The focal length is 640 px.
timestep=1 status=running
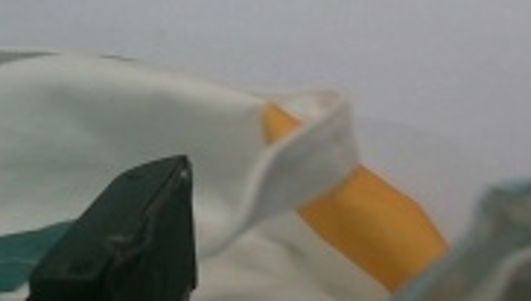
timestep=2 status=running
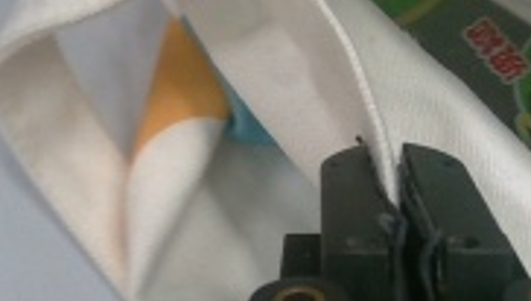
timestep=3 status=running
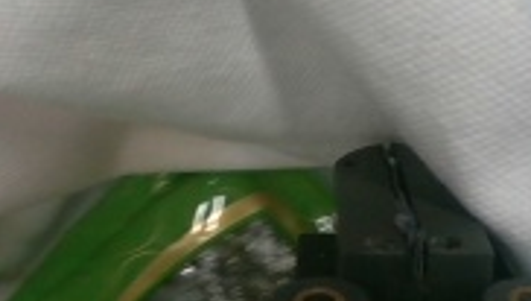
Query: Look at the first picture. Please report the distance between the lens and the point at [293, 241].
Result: approx. 237 mm
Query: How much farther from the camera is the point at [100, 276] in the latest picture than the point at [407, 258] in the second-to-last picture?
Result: 39 mm
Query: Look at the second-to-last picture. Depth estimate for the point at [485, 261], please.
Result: approx. 72 mm
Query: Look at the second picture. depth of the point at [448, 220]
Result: approx. 79 mm
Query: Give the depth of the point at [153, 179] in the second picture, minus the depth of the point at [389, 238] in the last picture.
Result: 96 mm
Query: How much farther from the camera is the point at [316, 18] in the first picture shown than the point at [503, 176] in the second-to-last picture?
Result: 274 mm
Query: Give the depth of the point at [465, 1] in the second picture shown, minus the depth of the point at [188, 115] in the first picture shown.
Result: -73 mm
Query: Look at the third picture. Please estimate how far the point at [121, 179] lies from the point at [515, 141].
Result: approx. 81 mm
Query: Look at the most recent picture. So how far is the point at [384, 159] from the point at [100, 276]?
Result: approx. 60 mm
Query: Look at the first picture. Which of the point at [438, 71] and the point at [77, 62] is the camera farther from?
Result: the point at [438, 71]
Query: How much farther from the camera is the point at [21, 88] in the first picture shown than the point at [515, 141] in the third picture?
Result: 197 mm
